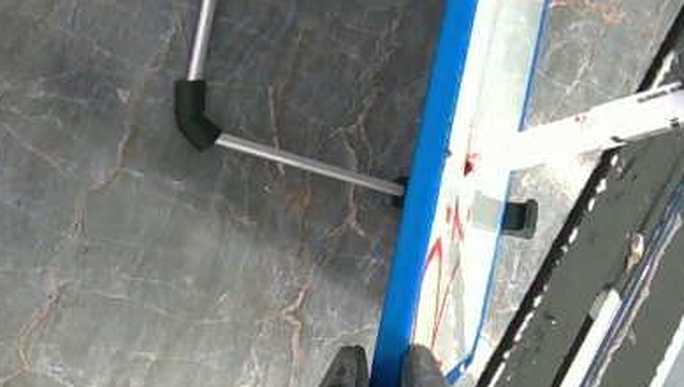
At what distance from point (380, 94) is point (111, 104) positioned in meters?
0.11

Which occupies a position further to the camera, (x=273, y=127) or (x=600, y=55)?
(x=600, y=55)

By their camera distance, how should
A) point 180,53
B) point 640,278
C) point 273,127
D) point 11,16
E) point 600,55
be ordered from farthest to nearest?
point 640,278, point 600,55, point 273,127, point 180,53, point 11,16

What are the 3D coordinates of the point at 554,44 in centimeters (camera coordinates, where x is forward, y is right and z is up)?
(38.0, 10.6, 7.3)

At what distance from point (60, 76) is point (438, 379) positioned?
0.19 meters

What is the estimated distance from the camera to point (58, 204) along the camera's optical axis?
0.857 feet

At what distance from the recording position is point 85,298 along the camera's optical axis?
26.6cm

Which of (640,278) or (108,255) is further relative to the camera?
(640,278)

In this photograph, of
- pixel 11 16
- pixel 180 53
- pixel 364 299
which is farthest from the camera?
pixel 364 299

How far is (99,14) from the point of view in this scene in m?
0.27

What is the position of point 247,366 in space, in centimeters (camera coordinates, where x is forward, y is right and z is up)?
(29.9, -3.7, -6.9)

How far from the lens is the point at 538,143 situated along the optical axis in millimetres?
171

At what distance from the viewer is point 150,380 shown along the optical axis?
279 mm

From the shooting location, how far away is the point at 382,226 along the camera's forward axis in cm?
33.1

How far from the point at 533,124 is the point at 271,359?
174 millimetres

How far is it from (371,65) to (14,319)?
0.17m

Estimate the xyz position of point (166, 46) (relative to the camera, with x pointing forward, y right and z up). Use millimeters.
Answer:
(278, -61, 51)

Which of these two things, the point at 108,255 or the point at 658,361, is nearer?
the point at 108,255

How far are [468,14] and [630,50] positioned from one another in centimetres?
30.9

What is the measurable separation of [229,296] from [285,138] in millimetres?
65

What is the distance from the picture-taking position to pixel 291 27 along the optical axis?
11.94 inches

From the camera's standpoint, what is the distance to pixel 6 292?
25.3cm

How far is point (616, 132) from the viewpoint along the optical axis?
164 mm
